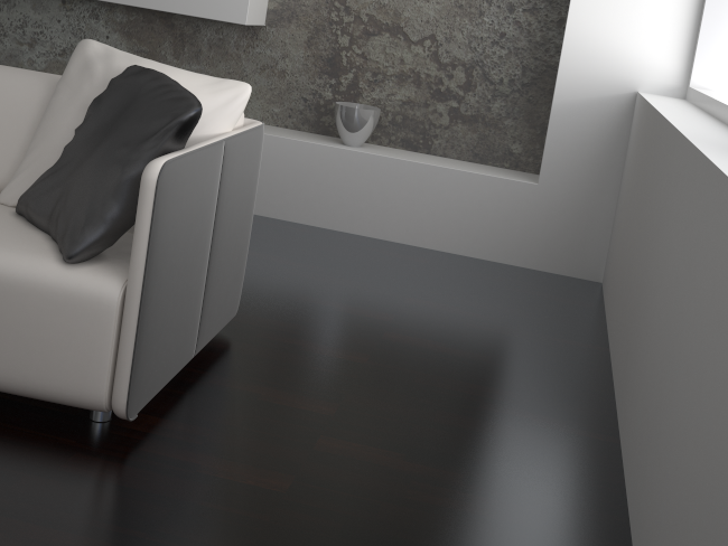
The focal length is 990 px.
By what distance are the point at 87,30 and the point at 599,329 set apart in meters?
2.95

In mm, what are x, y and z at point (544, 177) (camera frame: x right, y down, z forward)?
(806, -422, 4359)

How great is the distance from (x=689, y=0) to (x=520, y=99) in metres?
0.91

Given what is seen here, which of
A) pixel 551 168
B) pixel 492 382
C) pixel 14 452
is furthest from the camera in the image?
pixel 551 168

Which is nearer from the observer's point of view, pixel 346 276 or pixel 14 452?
pixel 14 452

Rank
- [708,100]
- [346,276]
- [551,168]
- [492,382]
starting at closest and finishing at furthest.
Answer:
[492,382]
[708,100]
[346,276]
[551,168]

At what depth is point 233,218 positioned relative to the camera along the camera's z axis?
283 centimetres

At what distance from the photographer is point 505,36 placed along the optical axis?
14.8 feet

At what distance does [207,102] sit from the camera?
272cm

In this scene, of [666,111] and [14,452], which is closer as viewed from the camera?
[14,452]

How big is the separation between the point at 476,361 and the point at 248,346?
0.73 meters

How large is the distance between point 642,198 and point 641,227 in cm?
16

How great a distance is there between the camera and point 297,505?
2222mm

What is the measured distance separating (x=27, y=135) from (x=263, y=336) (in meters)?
0.93

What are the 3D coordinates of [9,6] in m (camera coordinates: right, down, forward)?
(-1.81, -1.36, 4.99)

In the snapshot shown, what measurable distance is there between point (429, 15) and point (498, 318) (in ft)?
5.40

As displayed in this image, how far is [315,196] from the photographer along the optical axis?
460 centimetres

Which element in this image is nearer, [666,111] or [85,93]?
[85,93]

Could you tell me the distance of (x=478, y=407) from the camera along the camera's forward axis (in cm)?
287

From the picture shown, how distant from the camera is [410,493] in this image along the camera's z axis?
234cm

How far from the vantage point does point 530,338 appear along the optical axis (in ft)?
11.6

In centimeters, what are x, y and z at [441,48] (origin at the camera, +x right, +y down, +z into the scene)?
(37, -106, 459)

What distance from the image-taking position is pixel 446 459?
2.53 m
